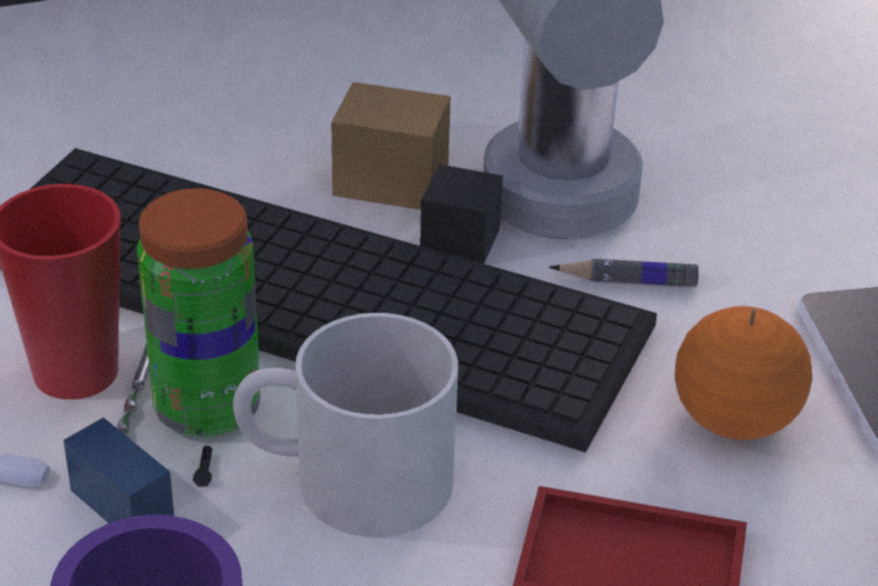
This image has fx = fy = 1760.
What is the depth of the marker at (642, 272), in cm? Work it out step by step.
Real size: about 9.7 cm
Edge pixels: (549, 267), (698, 275)
Apparent size = sqrt((698 - 549)^2 + (275 - 267)^2) = 149 px
Distance from the camera = focal length * real size / apparent size = 1760 * 9.7 / 149 = 114.6 cm
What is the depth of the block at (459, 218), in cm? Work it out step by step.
Real size: about 5.9 cm
Edge pixels: (453, 255), (468, 169)
Apparent size = sqrt((468 - 453)^2 + (255 - 169)^2) = 87 px
Distance from the camera = focal length * real size / apparent size = 1760 * 5.9 / 87 = 119.4 cm
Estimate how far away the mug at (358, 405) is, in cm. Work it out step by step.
Real size: about 12.2 cm
Edge pixels: (312, 335), (432, 519)
Apparent size = sqrt((432 - 312)^2 + (519 - 335)^2) = 220 px
Distance from the camera = focal length * real size / apparent size = 1760 * 12.2 / 220 = 97.6 cm
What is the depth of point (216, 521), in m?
0.980
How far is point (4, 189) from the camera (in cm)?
122.6
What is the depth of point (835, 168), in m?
1.273
